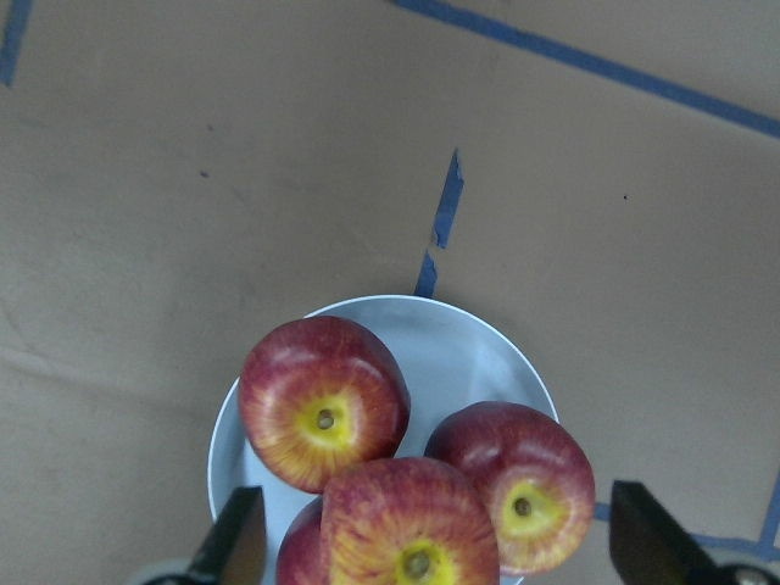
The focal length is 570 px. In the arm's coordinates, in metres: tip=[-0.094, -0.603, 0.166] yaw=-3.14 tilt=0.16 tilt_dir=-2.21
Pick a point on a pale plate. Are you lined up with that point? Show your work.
Pale plate: pixel (456, 362)
Going straight down, the gripper lands at: (418, 463)
Gap right in the image ≈ 0.034 m
Gap up in the image ≈ 0.025 m
Image right, in the arm's axes = (cos(yaw), sin(yaw)) = (cos(-3.14), sin(-3.14)) = (-1.000, -0.002)
Image up, in the arm's axes = (-sin(yaw), cos(yaw)) = (0.002, -1.000)
Move = gap right * image right + gap up * image up = 0.034 * (-1.000, -0.002) + 0.025 * (0.002, -1.000) = (-0.034, -0.025) m
New position = tip + move = (-0.094, -0.603) + (-0.034, -0.025) = (-0.128, -0.628) m
Length of the move = sqrt((-0.034)^2 + (-0.025)^2) = 0.042 m
Lined up (within 0.02 m)? 0.042 >= 0.02, so no
